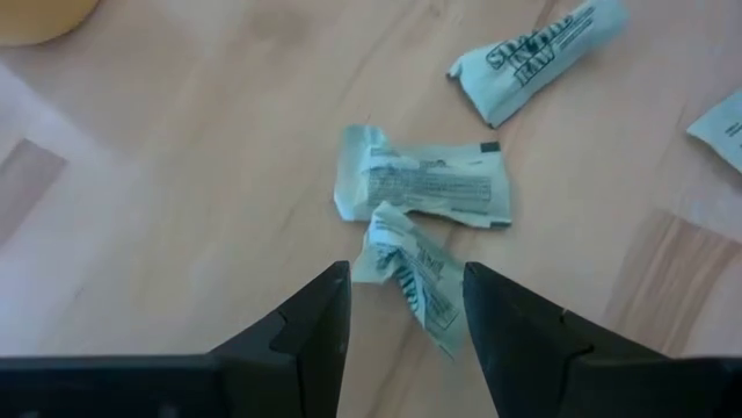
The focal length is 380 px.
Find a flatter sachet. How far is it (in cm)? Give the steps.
Location: (427, 186)
Edge pixels: (337, 172), (509, 181)
Size in pixels = √((509 - 337)² + (181 - 172)²) = 172 px
Actual size ≈ 5.9 cm
Depth = focal length · actual size / size in pixels = 380 · 5.9 / 172 = 13.0 cm
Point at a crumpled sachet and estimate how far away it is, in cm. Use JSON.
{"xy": [408, 276], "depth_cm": 11.9}
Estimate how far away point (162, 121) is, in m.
0.14
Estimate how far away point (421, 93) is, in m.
0.14
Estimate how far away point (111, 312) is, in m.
0.13
